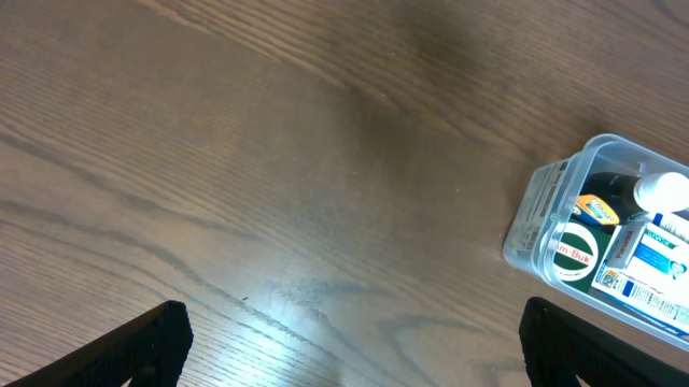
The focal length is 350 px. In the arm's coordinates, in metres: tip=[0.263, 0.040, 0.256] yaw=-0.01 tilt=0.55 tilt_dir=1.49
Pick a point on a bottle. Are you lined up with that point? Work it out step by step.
Bottle: at (637, 195)
Spot straight below the gripper: (334, 251)
Gap right in the image: about 0.239 m
Gap up in the image: about 0.051 m
Image right, in the arm's axes = (cos(yaw), sin(yaw)) = (cos(-0.01), sin(-0.01)) = (1.000, -0.010)
Image up, in the arm's axes = (-sin(yaw), cos(yaw)) = (0.010, 1.000)
Move = gap right * image right + gap up * image up = 0.239 * (1.000, -0.010) + 0.051 * (0.010, 1.000) = (0.240, 0.049) m
Target = tip + move = (0.263, 0.040) + (0.240, 0.049) = (0.503, 0.089) m
Length of the move = sqrt(0.240^2 + 0.049^2) = 0.245 m
Lined up (within 0.02 m)? 0.245 >= 0.02, so no
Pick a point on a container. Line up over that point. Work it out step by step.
Container: at (608, 155)
Spot straight below the gripper: (334, 251)
Gap right in the image: about 0.228 m
Gap up in the image: about 0.086 m
Image right, in the arm's axes = (cos(yaw), sin(yaw)) = (cos(-0.01), sin(-0.01)) = (1.000, -0.010)
Image up, in the arm's axes = (-sin(yaw), cos(yaw)) = (0.010, 1.000)
Move = gap right * image right + gap up * image up = 0.228 * (1.000, -0.010) + 0.086 * (0.010, 1.000) = (0.229, 0.084) m
Target = tip + move = (0.263, 0.040) + (0.229, 0.084) = (0.492, 0.124) m
Length of the move = sqrt(0.229^2 + 0.084^2) = 0.244 m
Lined up before moving (within 0.02 m)? 0.244 >= 0.02, so no
